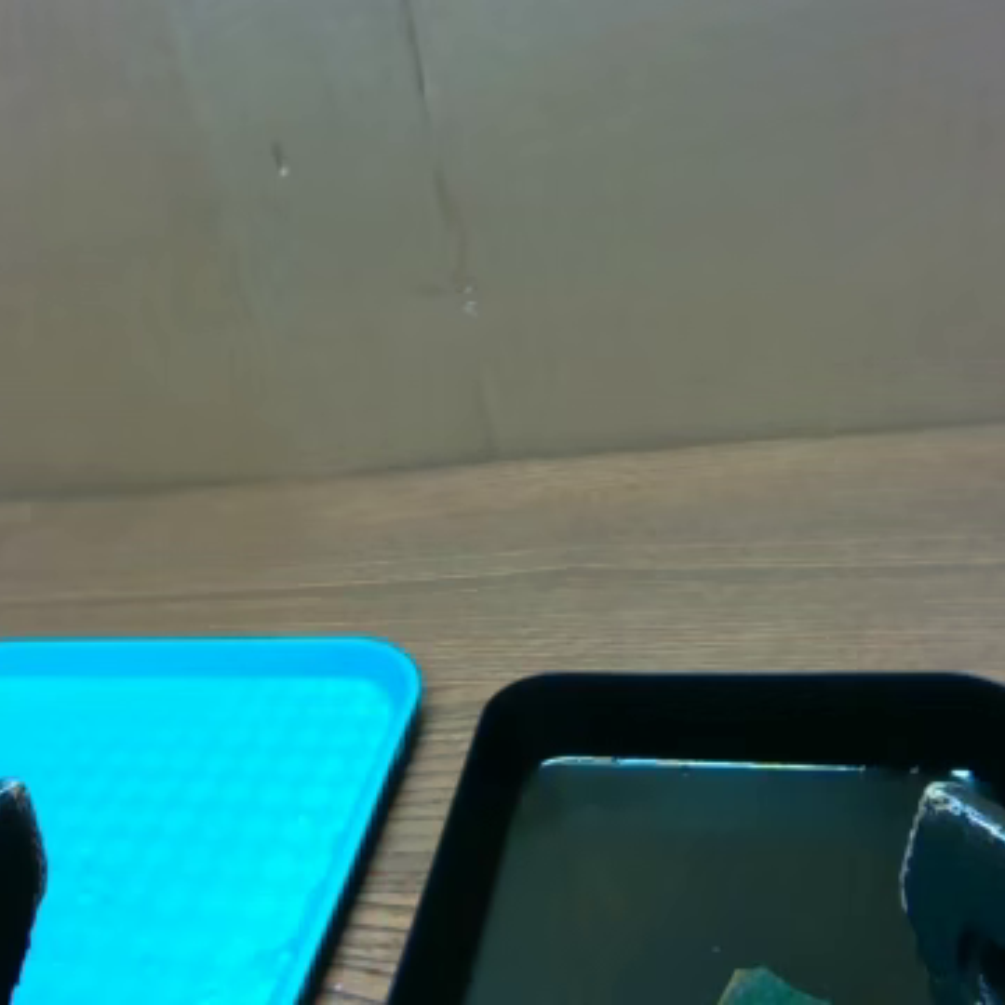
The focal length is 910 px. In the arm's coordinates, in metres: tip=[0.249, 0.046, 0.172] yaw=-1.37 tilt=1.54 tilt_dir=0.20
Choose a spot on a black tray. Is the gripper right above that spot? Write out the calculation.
Black tray: pixel (914, 727)
Spot straight below the gripper: below the image
Offset right in the image ≈ 0.129 m
Offset up in the image ≈ 0.178 m
Image right, in the arm's axes = (cos(yaw), sin(yaw)) = (cos(-1.37), sin(-1.37)) = (0.199, -0.980)
Image up, in the arm's axes = (-sin(yaw), cos(yaw)) = (0.980, 0.199)
Move = offset right · image right + offset up · image up = 0.129 · (0.199, -0.980) + 0.178 · (0.980, 0.199) = (0.200, -0.091) m
Goal = tip + move = (0.249, 0.046) + (0.200, -0.091) = (0.449, -0.045) m
Length of the move = √(0.200² + (-0.091)²) = 0.220 m
Lined up (within 0.02 m)? 0.220 ≥ 0.02, so no
